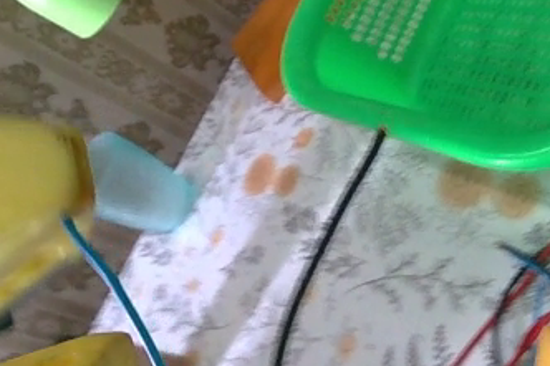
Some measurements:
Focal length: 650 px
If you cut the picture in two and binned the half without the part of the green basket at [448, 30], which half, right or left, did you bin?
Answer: Left.
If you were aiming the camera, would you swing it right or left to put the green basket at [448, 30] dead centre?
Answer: Right.
